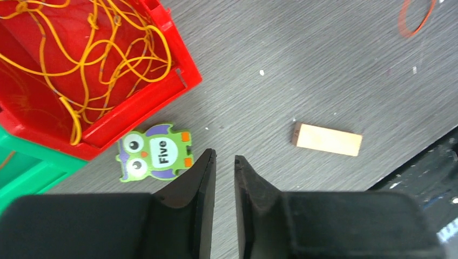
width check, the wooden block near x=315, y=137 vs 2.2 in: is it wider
nope
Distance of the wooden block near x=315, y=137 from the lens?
approximately 9.7 in
